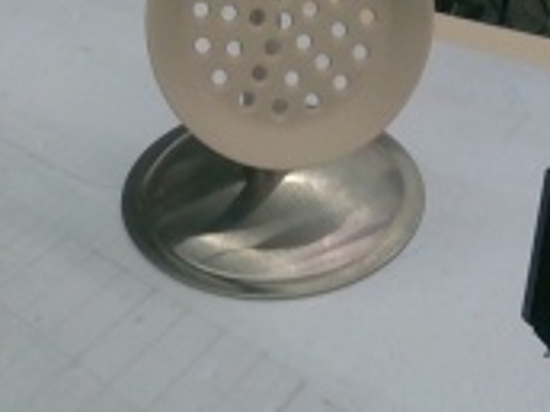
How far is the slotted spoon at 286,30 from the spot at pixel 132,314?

0.133 m.

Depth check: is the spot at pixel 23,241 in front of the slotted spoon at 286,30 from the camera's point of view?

No.

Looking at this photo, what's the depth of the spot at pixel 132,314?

0.289 m.

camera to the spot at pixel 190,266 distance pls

0.306 m.

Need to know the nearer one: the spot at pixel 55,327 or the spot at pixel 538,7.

The spot at pixel 55,327.

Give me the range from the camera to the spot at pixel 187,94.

0.245 m.

